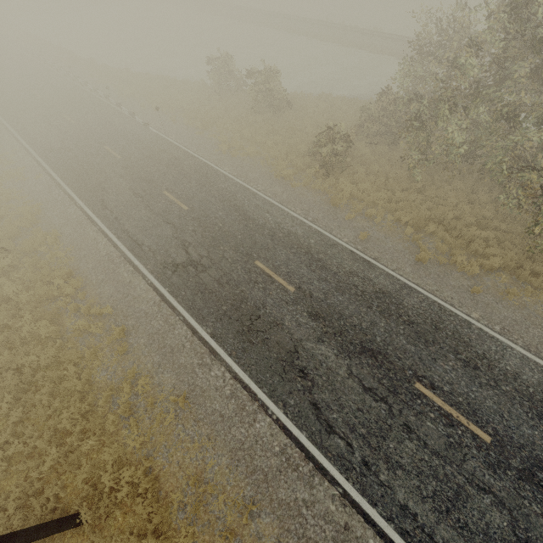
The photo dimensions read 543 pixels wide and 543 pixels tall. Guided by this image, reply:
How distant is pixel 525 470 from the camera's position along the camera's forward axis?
726cm

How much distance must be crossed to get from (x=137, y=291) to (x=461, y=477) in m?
12.4

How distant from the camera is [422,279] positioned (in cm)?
1149

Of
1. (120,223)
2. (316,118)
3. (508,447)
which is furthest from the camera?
(316,118)

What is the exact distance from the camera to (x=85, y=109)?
2212 cm

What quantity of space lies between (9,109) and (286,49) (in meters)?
29.9

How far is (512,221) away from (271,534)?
16460mm

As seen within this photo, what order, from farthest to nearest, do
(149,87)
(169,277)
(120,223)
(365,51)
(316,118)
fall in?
(365,51) → (149,87) → (316,118) → (120,223) → (169,277)

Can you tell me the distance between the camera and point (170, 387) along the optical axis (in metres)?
9.02

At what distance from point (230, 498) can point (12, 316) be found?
10.7 meters

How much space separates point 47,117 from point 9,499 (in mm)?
25446

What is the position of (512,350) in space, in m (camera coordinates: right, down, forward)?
(8.31, 2.74, 9.38)

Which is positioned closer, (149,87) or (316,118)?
(316,118)

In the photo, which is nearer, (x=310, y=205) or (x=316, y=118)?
(x=310, y=205)

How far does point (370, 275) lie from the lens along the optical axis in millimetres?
11422

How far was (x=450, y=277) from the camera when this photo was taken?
11547 millimetres

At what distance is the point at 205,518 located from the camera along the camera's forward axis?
7020 millimetres

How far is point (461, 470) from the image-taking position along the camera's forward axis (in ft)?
24.0

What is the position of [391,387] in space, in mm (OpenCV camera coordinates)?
(3810, 3676, 8617)

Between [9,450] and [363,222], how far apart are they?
1560 cm

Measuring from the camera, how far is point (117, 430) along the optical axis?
329 inches

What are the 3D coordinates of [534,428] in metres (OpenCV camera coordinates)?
(7.61, 4.54, 7.87)
